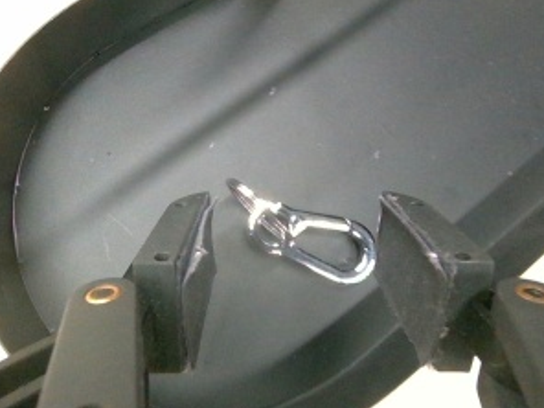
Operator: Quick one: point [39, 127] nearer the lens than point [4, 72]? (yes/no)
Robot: No.
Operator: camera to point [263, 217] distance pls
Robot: 14.8cm.
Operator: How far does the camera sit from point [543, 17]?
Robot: 19.0cm.
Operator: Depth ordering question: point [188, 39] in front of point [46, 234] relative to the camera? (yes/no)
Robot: No.
